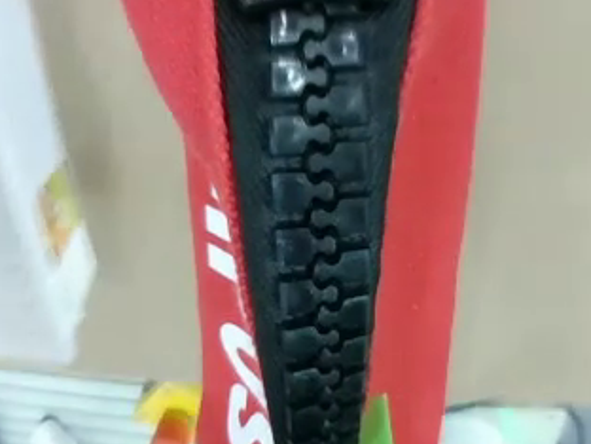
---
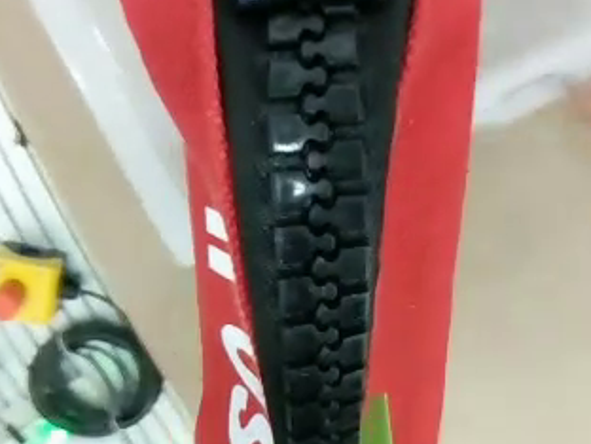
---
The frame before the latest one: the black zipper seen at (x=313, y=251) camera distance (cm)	8.8
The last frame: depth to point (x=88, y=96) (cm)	50.8
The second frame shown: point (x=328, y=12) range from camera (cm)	8.3
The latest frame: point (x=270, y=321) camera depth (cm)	9.8
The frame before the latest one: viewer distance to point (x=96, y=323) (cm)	46.5
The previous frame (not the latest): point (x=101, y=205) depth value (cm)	40.4
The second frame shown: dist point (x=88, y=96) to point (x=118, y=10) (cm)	9.7
